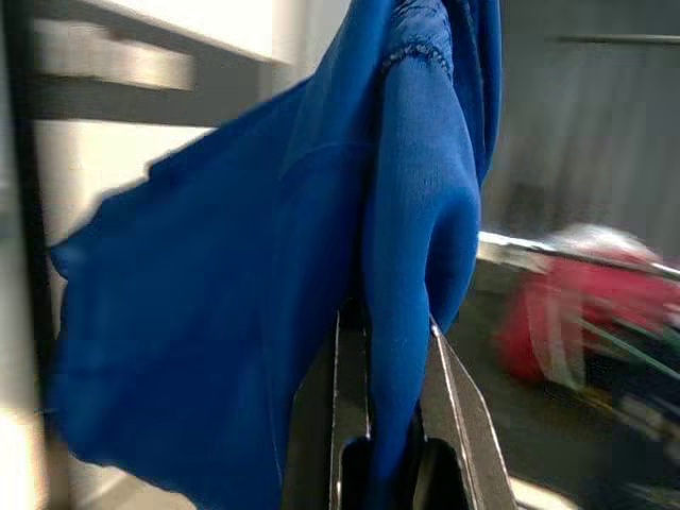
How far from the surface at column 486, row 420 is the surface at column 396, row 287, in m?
Close to 0.025 meters.
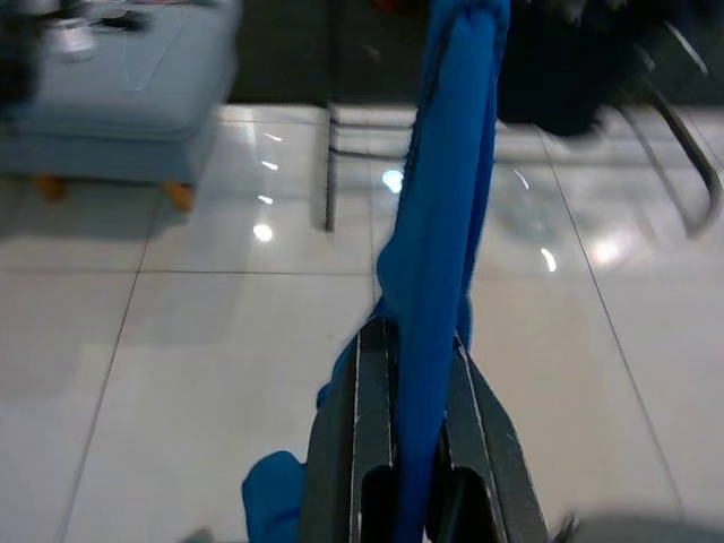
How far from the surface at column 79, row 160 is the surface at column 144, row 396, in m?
Close to 0.485 meters.
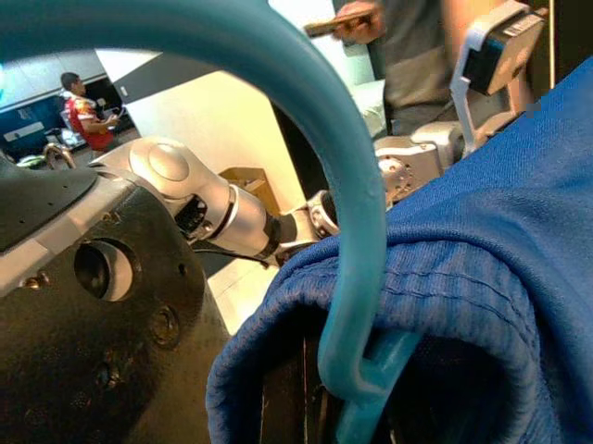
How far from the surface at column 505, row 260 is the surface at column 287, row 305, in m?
Close to 0.042 meters.
